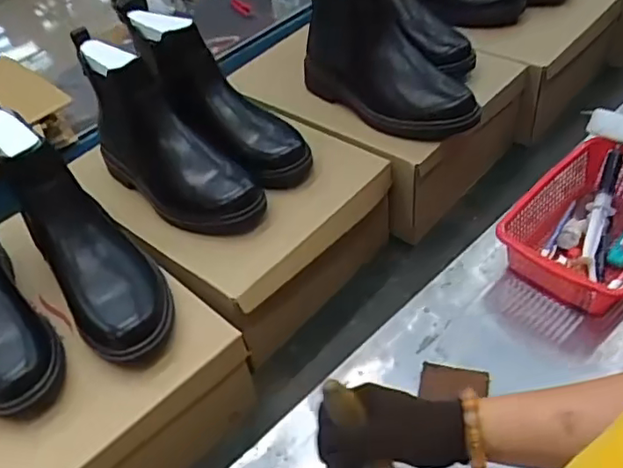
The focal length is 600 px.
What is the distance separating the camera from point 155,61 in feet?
2.181

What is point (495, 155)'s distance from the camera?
826 mm

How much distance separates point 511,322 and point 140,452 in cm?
40.8

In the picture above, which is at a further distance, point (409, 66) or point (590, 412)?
point (409, 66)

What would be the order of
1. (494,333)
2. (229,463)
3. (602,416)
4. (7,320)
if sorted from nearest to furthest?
(602,416) < (7,320) < (229,463) < (494,333)

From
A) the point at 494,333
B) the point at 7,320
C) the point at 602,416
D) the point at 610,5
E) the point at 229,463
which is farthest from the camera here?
the point at 610,5

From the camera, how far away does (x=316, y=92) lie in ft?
2.679

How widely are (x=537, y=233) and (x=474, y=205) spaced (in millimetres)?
94

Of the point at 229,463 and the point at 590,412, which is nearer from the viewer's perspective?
the point at 590,412

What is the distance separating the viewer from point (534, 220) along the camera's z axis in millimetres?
757

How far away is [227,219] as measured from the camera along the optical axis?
63.4cm

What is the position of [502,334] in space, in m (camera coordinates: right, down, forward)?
(0.205, 0.109, 0.649)

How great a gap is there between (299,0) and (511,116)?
2.254 ft

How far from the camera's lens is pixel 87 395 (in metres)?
0.524

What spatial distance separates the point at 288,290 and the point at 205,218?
4.64 inches

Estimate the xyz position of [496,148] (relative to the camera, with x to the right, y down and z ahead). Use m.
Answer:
(0.247, -0.115, 0.818)

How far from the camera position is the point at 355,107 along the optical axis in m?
0.767

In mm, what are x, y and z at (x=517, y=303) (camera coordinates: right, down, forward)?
(230, 78, 676)

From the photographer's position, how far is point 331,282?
702 mm

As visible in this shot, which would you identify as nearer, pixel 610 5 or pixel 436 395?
pixel 436 395

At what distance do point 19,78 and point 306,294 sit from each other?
0.604 metres

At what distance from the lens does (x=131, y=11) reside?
2.266 ft

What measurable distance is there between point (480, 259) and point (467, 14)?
364 millimetres
